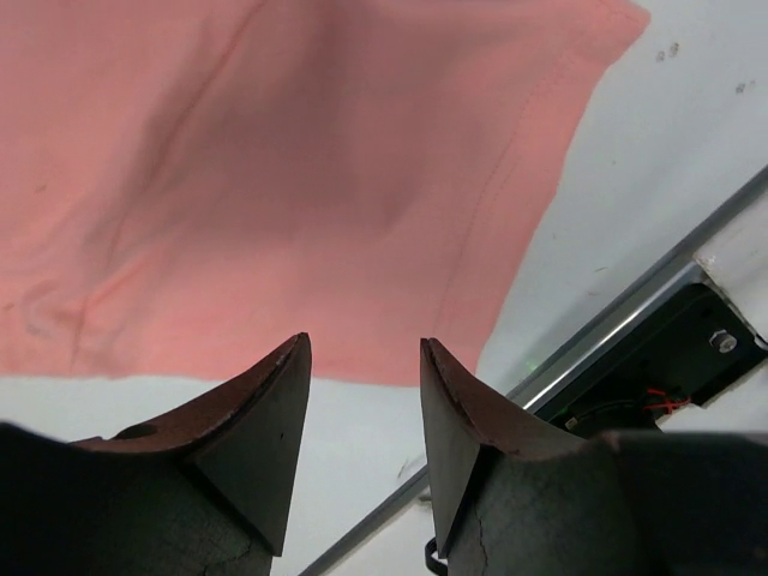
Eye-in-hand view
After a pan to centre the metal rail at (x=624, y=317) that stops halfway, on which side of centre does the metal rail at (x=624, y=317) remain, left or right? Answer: Right.
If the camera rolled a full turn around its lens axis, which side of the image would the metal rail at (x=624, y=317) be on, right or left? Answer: Right.
